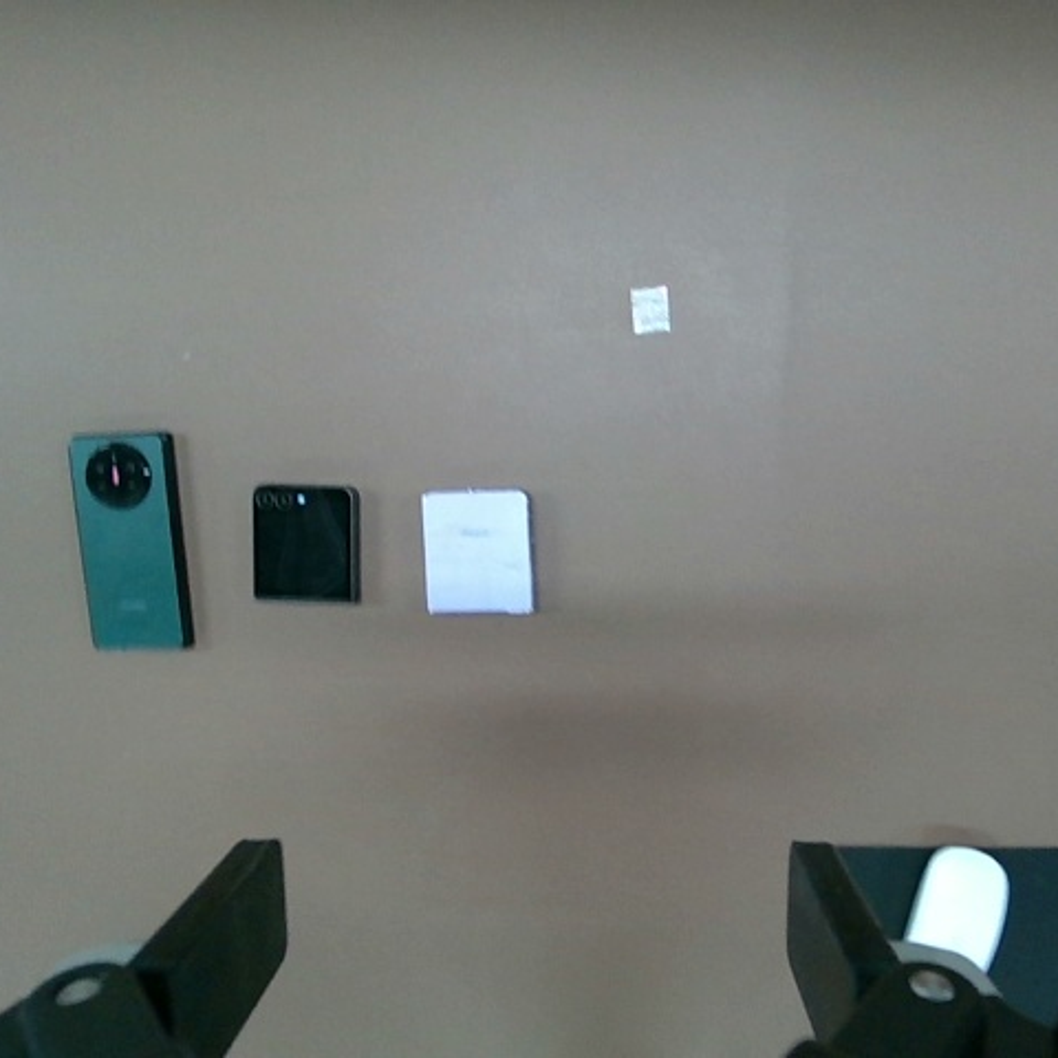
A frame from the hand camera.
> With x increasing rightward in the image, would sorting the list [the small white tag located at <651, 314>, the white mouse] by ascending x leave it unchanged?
yes
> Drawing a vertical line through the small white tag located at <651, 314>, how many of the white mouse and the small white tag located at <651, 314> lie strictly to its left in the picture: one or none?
none
